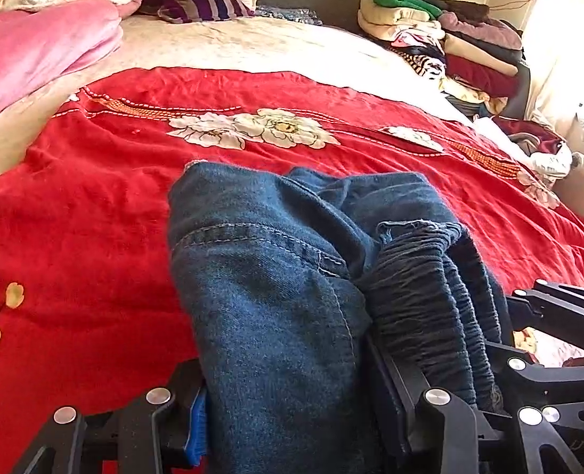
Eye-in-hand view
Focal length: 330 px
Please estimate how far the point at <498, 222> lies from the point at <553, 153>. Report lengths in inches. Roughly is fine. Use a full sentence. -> The distance from the point at <498, 222> to the point at <553, 153> is 52 in.
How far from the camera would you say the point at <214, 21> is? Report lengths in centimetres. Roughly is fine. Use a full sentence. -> Measured from the camera, the point at <214, 21> is 110 cm away.
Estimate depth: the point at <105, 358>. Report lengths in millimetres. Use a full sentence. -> The point at <105, 358> sits 158 mm from the camera.
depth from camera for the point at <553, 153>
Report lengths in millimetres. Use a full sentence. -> The point at <553, 153> appears at a camera distance of 1170 mm.
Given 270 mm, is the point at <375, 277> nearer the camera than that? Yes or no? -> yes
